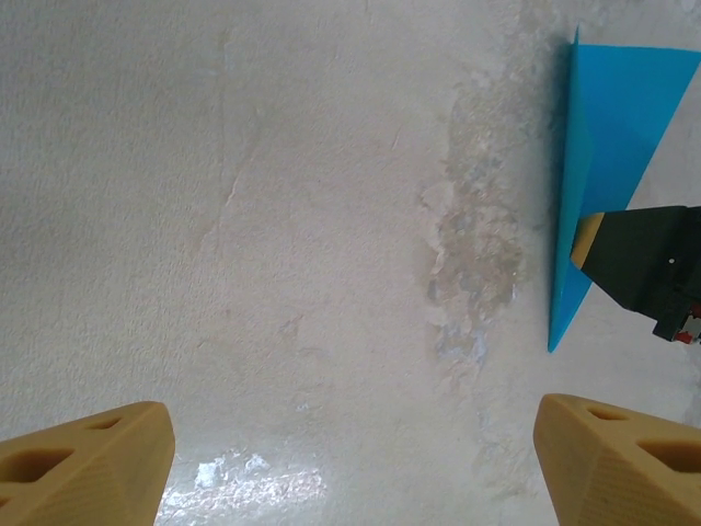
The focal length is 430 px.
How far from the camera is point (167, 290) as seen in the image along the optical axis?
0.149 metres

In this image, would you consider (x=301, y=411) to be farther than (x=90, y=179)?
Yes

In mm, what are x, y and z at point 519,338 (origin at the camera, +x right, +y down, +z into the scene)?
(110, 49, 270)

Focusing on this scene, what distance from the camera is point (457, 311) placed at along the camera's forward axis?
23.5 cm

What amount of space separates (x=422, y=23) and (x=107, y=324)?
19.4cm

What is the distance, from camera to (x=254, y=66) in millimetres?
163

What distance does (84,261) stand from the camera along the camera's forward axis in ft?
0.443

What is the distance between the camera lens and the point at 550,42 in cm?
27.2

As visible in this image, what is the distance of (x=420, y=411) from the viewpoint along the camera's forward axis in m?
0.223

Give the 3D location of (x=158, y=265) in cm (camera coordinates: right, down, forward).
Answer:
(-6.5, 0.2, 14.7)

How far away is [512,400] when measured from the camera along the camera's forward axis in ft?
0.882

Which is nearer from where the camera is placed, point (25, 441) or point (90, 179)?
point (25, 441)

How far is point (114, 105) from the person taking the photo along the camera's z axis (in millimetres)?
137

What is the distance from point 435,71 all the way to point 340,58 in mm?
59

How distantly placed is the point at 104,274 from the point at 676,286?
262 mm

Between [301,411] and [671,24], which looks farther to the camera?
[671,24]

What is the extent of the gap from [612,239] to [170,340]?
23.5cm

